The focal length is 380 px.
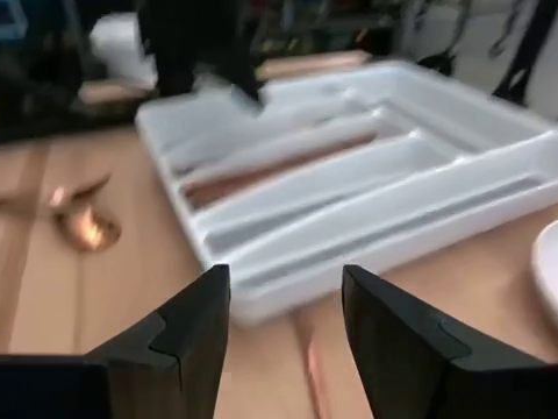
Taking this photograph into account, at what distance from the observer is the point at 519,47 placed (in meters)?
2.58

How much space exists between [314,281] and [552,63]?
401.8 centimetres

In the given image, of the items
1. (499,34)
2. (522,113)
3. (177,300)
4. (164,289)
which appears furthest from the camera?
(499,34)

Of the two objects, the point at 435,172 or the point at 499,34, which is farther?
the point at 499,34

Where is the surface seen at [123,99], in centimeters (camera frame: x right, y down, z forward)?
(-22.8, -16.1, 53.5)

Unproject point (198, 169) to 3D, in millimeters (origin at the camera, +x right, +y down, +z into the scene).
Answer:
(-84, -41, 384)

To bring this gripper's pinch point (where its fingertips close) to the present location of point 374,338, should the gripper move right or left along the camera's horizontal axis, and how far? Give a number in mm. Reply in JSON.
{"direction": "right", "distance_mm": 19}

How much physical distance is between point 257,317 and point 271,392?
0.162 ft

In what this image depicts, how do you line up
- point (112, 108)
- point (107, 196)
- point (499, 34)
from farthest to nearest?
1. point (499, 34)
2. point (112, 108)
3. point (107, 196)

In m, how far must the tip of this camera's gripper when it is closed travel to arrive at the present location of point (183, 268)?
0.21

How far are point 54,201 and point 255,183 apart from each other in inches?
8.13

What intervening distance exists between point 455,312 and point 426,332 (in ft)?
0.79

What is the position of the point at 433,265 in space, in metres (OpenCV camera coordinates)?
(0.125, 0.046, 0.317)

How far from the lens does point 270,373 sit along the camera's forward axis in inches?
9.36

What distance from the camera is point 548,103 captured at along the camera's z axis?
106.74 inches

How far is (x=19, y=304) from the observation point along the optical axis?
0.880 feet

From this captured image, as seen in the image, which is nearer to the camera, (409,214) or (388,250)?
(388,250)

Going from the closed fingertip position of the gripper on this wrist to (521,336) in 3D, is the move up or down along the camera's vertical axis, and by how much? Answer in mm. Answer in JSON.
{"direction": "down", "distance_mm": 67}

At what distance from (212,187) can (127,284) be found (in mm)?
122

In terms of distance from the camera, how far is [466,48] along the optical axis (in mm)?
3569

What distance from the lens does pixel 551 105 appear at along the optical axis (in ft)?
8.84

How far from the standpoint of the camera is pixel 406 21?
3.53m

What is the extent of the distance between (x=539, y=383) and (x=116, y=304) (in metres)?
0.28

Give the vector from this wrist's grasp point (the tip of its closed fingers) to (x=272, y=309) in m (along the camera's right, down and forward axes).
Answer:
(-0.007, 0.049, 0.151)

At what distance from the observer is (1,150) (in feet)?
1.46

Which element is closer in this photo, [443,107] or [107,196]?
[107,196]

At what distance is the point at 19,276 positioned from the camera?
11.39 inches
